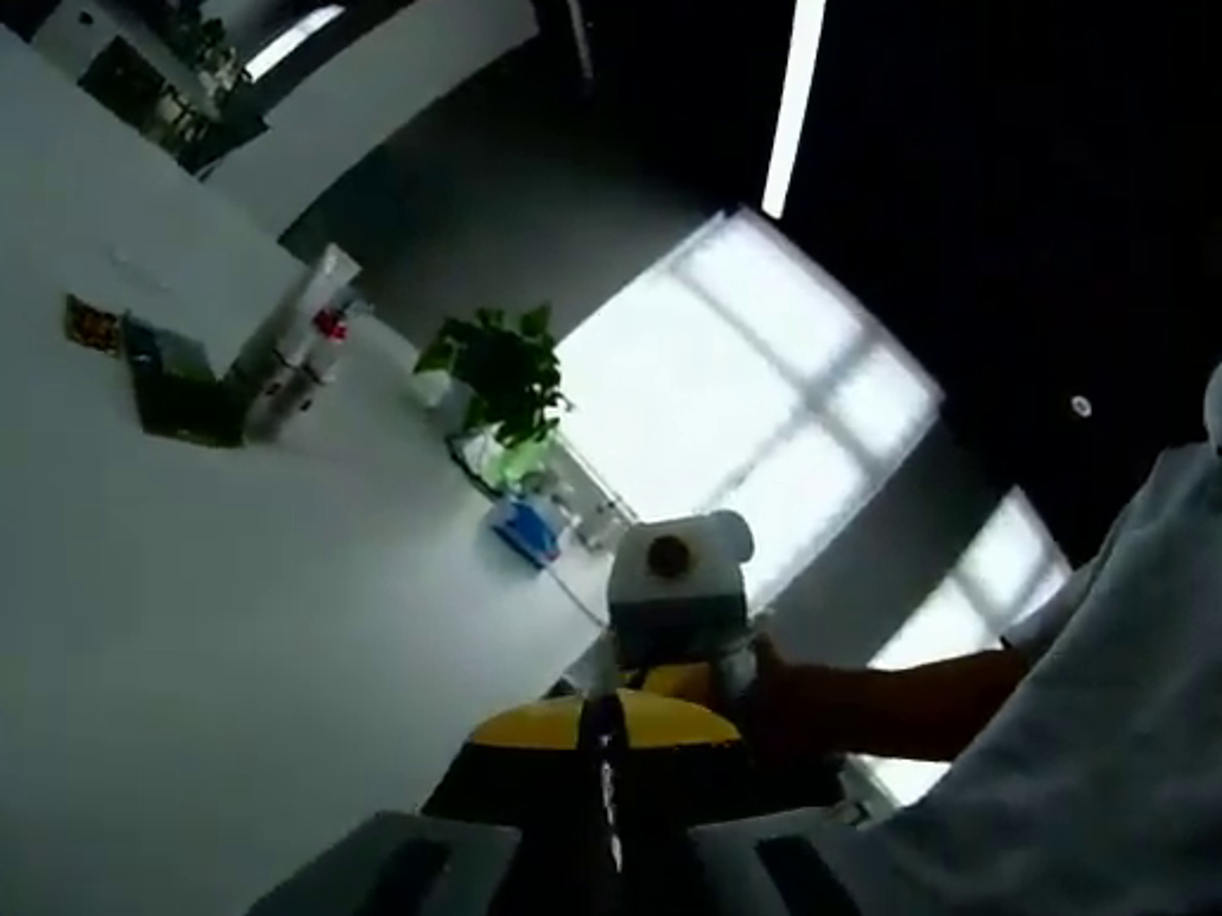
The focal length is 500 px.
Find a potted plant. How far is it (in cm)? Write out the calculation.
Pixel: (506, 364)
Endpoints: (475, 314), (514, 448)
Apparent size = sqrt((514 - 475)**2 + (448 - 314)**2) = 140 px
Actual size ~ 36.3 cm
Distance = focal length * actual size / apparent size = 500 * 36.3 / 140 = 129.6 cm
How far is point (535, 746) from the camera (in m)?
0.084
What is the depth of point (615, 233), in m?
2.715
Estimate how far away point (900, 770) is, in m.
2.052
